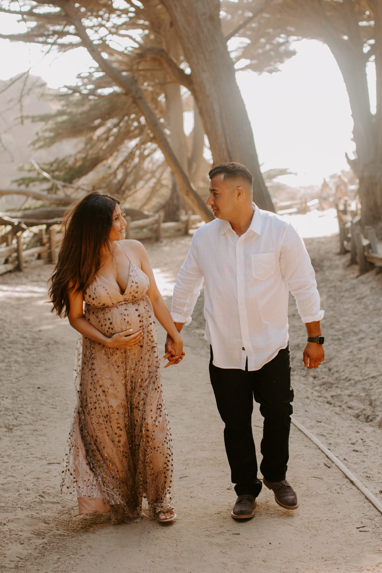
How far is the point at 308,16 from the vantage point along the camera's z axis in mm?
12969

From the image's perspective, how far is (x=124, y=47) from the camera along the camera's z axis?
9.98 m

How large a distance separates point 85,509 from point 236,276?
1.55 m

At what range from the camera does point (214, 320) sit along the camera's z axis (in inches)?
126

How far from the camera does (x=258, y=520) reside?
3.22m

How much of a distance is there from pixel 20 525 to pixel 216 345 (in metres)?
1.51

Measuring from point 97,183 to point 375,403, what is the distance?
1641 centimetres

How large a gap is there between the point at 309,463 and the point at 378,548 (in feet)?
3.95

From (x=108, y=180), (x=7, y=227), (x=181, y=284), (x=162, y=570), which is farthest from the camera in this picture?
(x=108, y=180)

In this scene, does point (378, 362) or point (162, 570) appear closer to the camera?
point (162, 570)

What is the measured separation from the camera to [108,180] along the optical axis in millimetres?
20340

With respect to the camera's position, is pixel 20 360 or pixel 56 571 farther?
pixel 20 360

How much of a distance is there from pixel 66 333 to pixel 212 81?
14.4 feet

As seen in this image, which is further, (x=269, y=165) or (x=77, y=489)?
(x=269, y=165)

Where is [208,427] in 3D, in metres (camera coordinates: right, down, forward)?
(0.15, 1.25, 4.94)

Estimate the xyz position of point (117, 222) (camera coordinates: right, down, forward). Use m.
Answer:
(-0.41, -0.36, 3.08)

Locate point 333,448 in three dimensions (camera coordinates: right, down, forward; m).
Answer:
(1.14, 1.29, 4.43)

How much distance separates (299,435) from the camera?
4.62 metres

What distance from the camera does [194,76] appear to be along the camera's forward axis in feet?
28.2

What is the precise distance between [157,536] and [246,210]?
6.08ft

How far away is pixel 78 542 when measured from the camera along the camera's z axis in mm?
2980

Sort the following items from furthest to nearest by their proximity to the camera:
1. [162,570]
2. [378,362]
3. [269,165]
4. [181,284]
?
[269,165], [378,362], [181,284], [162,570]

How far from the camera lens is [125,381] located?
10.1ft
